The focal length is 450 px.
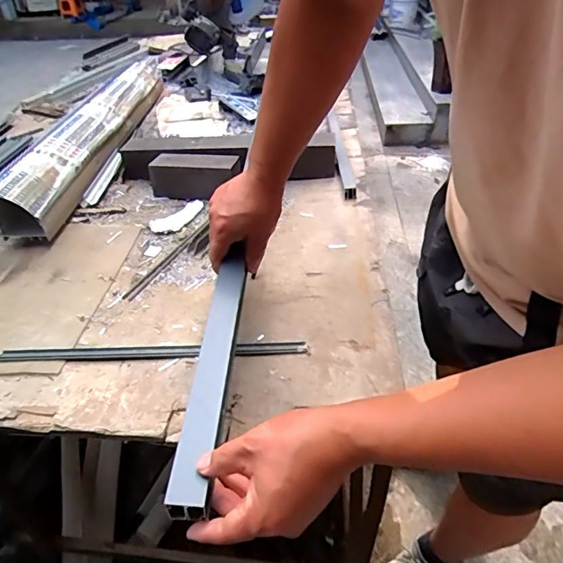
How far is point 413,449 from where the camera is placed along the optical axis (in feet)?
1.10

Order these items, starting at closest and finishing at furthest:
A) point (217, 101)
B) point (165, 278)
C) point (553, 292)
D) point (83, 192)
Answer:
1. point (553, 292)
2. point (165, 278)
3. point (83, 192)
4. point (217, 101)

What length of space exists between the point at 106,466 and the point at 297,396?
0.82m

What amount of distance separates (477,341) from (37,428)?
554 mm

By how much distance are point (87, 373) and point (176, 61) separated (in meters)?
1.65

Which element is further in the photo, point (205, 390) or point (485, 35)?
point (205, 390)

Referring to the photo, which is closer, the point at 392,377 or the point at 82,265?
the point at 392,377

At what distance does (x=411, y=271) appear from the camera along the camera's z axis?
1.93 m

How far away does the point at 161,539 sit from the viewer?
110.2 cm

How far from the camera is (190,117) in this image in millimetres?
1472

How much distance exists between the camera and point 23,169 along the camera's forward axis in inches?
35.41

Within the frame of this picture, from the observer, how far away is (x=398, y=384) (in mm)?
573

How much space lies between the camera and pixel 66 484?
109.0 centimetres

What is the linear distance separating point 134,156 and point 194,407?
81.5 centimetres

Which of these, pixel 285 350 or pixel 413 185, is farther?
pixel 413 185

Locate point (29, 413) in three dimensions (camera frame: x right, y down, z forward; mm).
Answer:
(-316, 166, 556)

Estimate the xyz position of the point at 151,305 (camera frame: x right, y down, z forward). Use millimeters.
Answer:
(-214, 39, 734)

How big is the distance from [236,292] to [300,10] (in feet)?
1.12

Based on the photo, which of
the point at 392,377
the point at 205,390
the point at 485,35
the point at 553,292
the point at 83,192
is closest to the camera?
the point at 485,35

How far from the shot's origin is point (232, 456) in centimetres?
39.3

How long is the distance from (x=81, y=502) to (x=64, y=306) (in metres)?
0.62

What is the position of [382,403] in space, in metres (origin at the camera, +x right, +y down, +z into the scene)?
(0.079, 0.097, 0.365)

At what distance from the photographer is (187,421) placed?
45.2 cm
